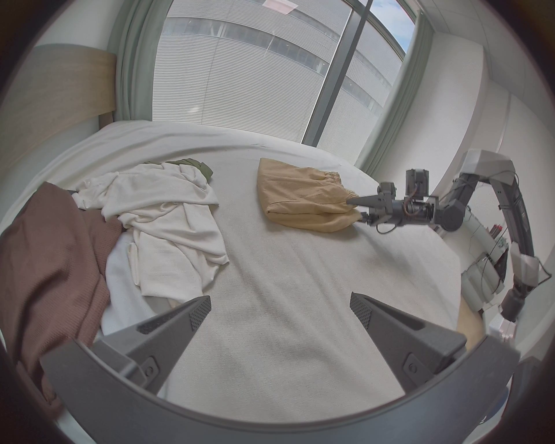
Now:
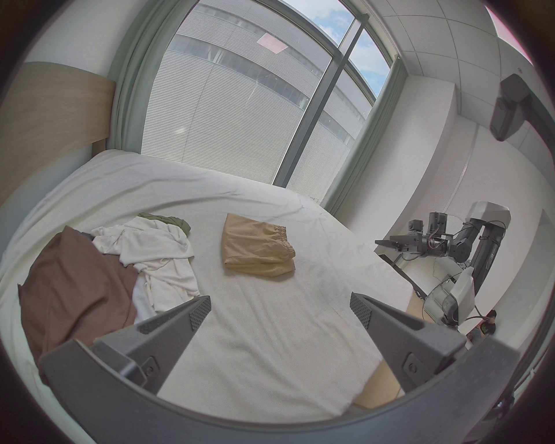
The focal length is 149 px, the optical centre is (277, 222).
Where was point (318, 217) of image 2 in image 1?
[358, 176]
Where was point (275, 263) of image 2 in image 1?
[336, 213]
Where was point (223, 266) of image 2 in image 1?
[263, 218]
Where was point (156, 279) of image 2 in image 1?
[150, 236]
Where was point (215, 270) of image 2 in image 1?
[252, 225]
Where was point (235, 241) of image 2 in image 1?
[277, 184]
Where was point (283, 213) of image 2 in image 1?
[322, 167]
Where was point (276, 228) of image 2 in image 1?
[326, 173]
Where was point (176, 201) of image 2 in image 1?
[193, 149]
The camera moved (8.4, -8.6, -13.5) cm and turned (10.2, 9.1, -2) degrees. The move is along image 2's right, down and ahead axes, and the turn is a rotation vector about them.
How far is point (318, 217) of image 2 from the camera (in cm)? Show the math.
Match in image 1: (358, 176)
Lens distortion: too large to triangulate
Depth by eye ≈ 116.7 cm
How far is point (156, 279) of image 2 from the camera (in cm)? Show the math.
Match in image 1: (150, 236)
Lens distortion: too large to triangulate
Depth by eye ≈ 24.4 cm
